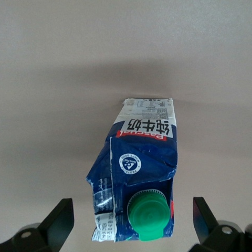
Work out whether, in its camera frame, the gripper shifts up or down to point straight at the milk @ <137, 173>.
up
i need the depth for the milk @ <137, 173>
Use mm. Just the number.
153
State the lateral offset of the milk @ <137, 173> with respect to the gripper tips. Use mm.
right 4
